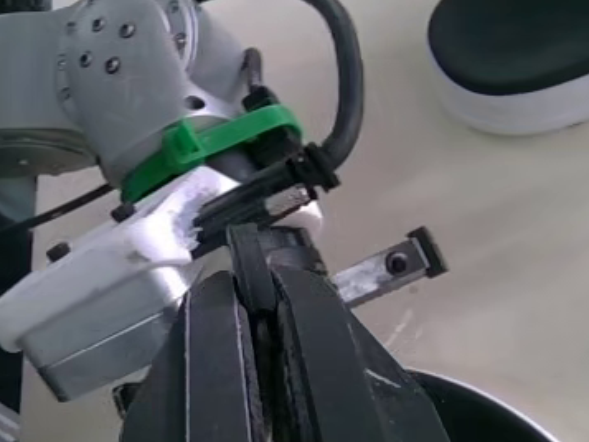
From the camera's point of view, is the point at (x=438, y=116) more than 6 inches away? Yes
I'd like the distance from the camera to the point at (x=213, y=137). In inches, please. Around 7.5 inches.
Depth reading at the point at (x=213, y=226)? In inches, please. It's roughly 5.7 inches from the lens.
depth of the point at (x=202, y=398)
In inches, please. It's roughly 2.6 inches from the lens.
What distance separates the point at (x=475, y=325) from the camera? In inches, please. I'd say 8.8 inches.
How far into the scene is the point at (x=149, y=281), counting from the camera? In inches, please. Somewhere near 5.2 inches.
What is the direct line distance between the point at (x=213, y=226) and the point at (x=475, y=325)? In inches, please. That's roughly 4.6 inches.
